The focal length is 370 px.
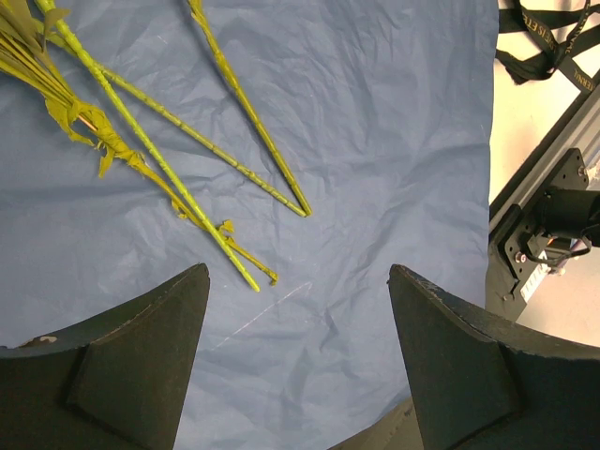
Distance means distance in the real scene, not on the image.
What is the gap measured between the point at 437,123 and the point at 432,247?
0.421 feet

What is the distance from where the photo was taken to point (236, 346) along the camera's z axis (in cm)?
30.3

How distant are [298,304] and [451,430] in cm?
24.1

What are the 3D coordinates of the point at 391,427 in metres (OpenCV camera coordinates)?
(0.099, 0.218, 0.404)

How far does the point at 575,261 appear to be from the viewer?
0.556 meters

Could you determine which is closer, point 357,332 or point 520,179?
point 357,332

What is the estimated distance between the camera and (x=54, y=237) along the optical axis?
0.232 m

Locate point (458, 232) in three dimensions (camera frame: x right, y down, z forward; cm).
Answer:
(17.2, 0.2, 40.3)

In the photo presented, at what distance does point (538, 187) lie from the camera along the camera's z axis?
0.481 meters

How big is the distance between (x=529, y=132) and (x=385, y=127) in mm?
241

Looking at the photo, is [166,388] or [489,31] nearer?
[166,388]

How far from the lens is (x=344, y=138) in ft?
1.070

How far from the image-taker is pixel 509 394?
0.211 feet

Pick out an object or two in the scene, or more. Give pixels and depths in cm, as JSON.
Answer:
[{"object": "blue paper sheet", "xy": [376, 141], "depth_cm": 34.3}]

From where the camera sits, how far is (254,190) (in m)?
0.293

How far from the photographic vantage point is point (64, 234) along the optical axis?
0.767ft

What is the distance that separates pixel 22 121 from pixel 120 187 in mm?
64

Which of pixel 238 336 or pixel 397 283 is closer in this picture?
pixel 397 283
